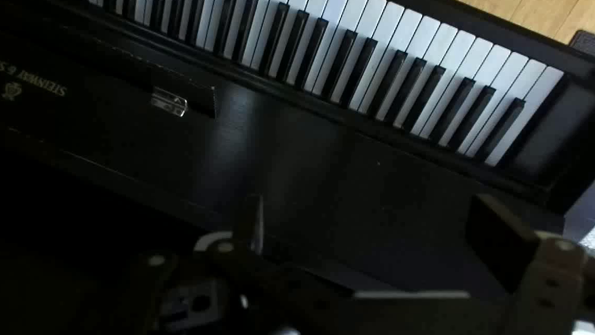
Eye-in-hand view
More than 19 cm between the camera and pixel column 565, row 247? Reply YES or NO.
NO

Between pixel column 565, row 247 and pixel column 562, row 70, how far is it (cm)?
It comes to 46.2 cm.

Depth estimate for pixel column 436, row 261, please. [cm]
43.4 cm, roughly.

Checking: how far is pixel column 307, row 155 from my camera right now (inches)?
It's about 18.5 in away.

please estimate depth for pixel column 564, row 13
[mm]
About 1053 mm from the camera.

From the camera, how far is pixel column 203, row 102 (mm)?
451 mm, roughly.

